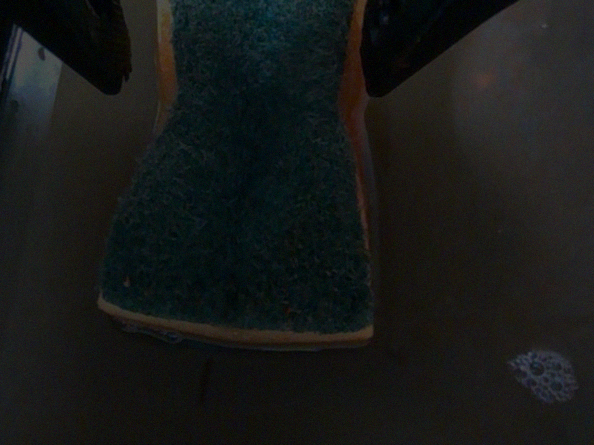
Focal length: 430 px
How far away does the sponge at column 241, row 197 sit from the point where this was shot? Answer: about 8.2 cm
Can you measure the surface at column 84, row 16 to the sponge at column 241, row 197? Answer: about 4.1 cm
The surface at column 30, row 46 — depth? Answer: about 11.1 cm
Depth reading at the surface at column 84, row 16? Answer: about 6.7 cm
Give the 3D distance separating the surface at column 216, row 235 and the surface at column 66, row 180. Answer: about 5.2 cm
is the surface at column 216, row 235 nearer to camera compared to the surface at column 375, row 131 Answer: yep
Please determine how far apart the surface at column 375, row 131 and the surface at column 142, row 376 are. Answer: about 8.1 cm
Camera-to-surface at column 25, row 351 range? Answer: about 9.3 cm
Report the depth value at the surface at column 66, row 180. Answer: about 10.4 cm
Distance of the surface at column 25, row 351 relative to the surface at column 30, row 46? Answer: about 8.3 cm
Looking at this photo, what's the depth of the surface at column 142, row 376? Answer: about 9.3 cm
